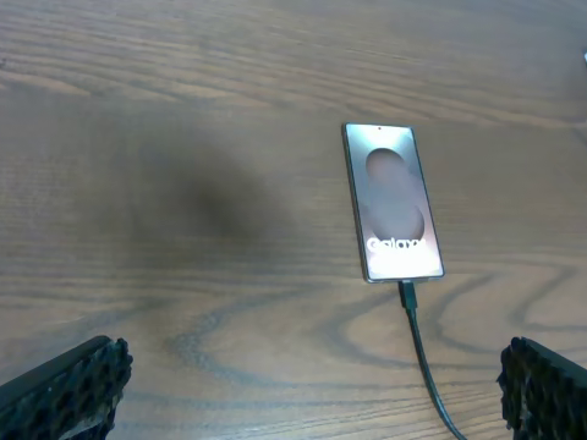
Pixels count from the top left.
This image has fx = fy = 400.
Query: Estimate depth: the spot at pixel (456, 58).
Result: 0.489 m
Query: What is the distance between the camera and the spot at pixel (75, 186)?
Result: 0.314 m
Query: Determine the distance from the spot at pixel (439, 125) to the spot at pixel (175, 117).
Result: 0.280 m
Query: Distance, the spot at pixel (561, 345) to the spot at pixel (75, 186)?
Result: 0.455 m
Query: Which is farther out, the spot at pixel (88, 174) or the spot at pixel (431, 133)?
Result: The spot at pixel (431, 133)
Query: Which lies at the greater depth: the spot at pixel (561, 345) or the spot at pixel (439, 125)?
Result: The spot at pixel (439, 125)
